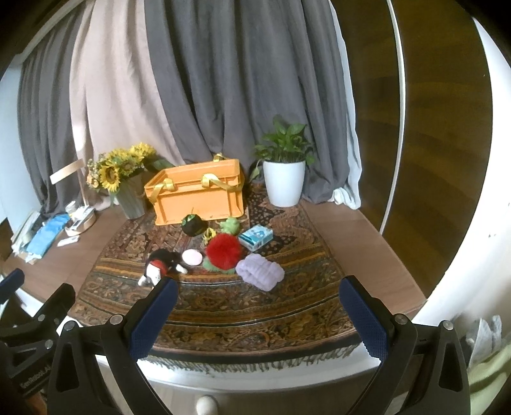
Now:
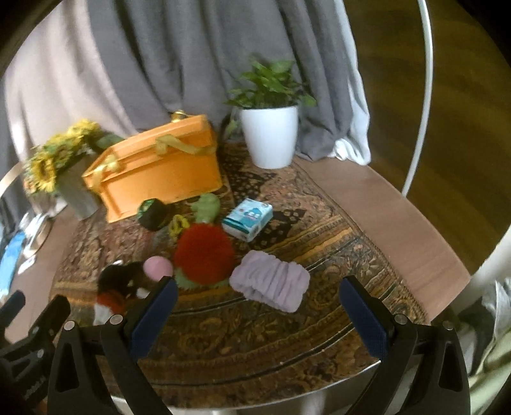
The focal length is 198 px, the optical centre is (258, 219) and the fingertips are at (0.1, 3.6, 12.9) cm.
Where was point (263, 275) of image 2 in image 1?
[254, 265]
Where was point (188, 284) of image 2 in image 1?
[210, 268]
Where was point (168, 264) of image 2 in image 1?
[199, 255]
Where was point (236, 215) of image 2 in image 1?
[248, 233]
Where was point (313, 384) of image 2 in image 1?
[271, 336]
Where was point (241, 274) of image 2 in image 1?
[242, 264]
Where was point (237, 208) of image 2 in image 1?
[250, 229]
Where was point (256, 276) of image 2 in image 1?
[250, 265]
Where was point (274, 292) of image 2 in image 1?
[258, 275]
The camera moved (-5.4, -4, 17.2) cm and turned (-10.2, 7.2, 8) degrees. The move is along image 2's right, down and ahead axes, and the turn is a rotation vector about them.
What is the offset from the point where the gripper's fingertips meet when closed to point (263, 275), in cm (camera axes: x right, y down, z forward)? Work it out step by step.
Match in image 1: (254, 265)
Lens distortion: small
Corrected for the turn = (254, 265) rotated by (10.2, -7.2, -8) degrees = (233, 231)
Disparity in y = 231 - 275 = -44 px
Pixels from centre = 231 - 219 = 12 px
Depth = (focal length * move down - pixels from centre * move ahead) / disparity = (198 * (-4) - 12 * 17.2) / (-44) = (-792 - 206.4) / (-44) = -998.4 / (-44) = 22.7 cm
Right of the camera: about 0.6 cm
Down from the camera: about 6.6 cm
Offset = (right, down, depth) - fingertips = (0.6, 6.6, 22.7) - (0.1, 3.6, 12.9) = (0.5, 3.0, 9.8) cm
Between the fingers? no
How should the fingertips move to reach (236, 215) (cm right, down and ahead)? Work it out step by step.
Match in image 1: (248, 233)
Lens distortion: small
Corrected for the turn = (248, 233) rotated by (10.2, -7.2, -8) degrees = (222, 201)
Disparity in x = 222 - 236 = -14 px
Pixels from centre = 222 - 258 = -36 px
Depth = (focal length * move right - pixels from centre * move ahead) / disparity = (198 * (-5.4) - (-36) * 17.2) / (-14) = (-1069.2 - (-619.2)) / (-14) = -450 / (-14) = 32.1 cm
Right of the camera = (x - centre x) * depth / focal length = (236 - 258) * 32.1 / 198 = -3.6 cm
Down from the camera = (y - centre y) * depth / focal length = (215 - 219) * 32.1 / 198 = -0.6 cm
Offset = (right, down, depth) - fingertips = (-3.6, -0.6, 32.1) - (0.1, 3.6, 12.9) = (-3.7, -4.2, 19.2) cm
Between the fingers? no
